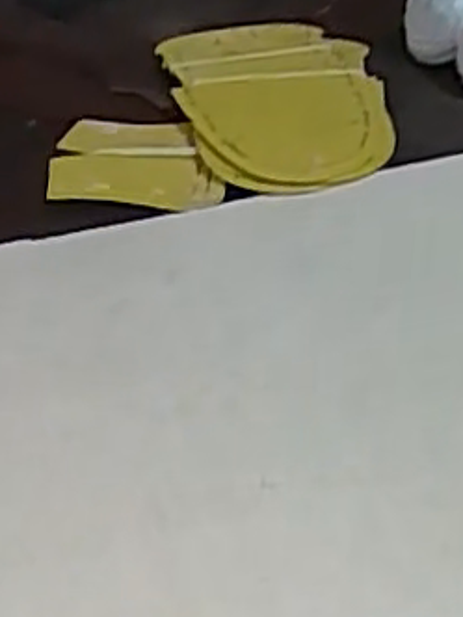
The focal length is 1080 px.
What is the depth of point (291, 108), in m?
0.537
